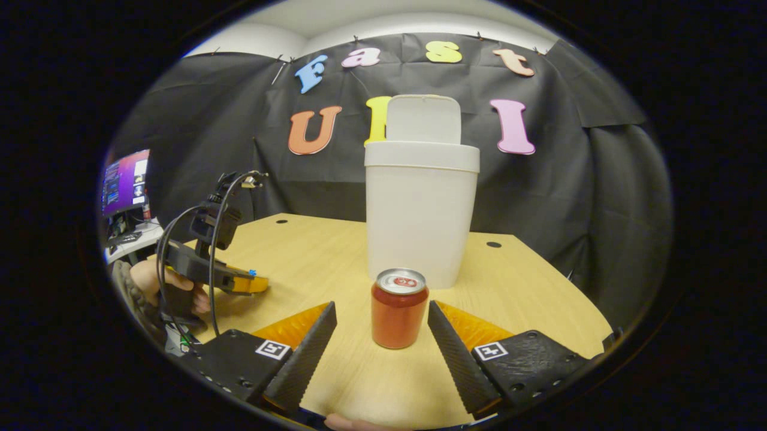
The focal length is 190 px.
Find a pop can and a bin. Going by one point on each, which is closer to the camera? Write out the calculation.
Pop can: pixel (399, 307), depth ~ 17.7 cm
Bin: pixel (421, 215), depth ~ 31.5 cm
Depths: 17.7 < 31.5
Closer: pop can
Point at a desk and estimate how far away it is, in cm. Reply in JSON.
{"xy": [311, 257], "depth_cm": 47.2}
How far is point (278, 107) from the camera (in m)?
0.795
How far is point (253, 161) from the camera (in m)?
0.879
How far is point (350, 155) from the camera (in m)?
0.800
